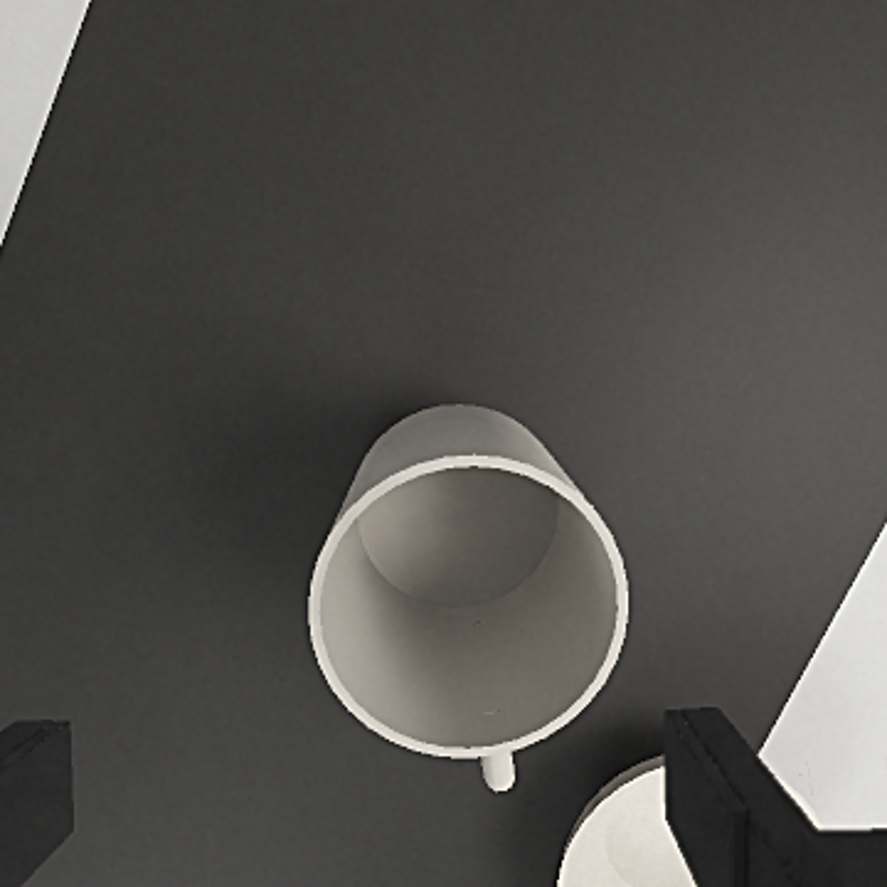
Follow the gripper's pointing line: does it get within 0.044 m of the mug?
yes

What distance along the pointing axis separates the jaws from the mug, in metres? Just the number.
0.200

In the end effector frame, what up/down move lines me up with the spot at (99, 99), in metres? Just the number. Positive means down.
-0.175

Operator question: how far should I jog the arm left/right and up/down to center on the spot at (153, 193), in metres? Just the number. Positive means left and down.
0.107, -0.142

Determine if the spot at (99, 99) is positioned left of the end effector.
yes

